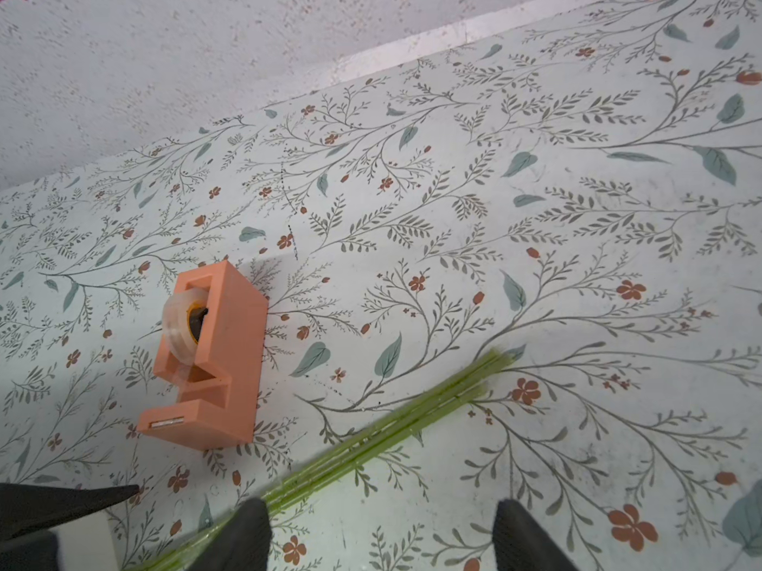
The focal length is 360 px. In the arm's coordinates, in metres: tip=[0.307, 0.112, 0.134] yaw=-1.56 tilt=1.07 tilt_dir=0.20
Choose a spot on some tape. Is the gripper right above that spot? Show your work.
Tape: at (180, 328)
Where the gripper would land: (457, 545)
Error right in the picture: about -0.155 m
Error up in the picture: about 0.110 m
Picture right, in the arm's axes = (cos(yaw), sin(yaw)) = (cos(-1.56), sin(-1.56)) = (0.011, -1.000)
Picture up, in the arm's axes = (-sin(yaw), cos(yaw)) = (1.000, 0.011)
Move = error right * picture right + error up * picture up = -0.155 * (0.011, -1.000) + 0.110 * (1.000, 0.011) = (0.108, 0.156) m
Goal = tip + move = (0.307, 0.112) + (0.108, 0.156) = (0.415, 0.268) m
Length of the move = sqrt(0.108^2 + 0.156^2) = 0.190 m
Lined up (within 0.02 m)? 0.190 >= 0.02, so no
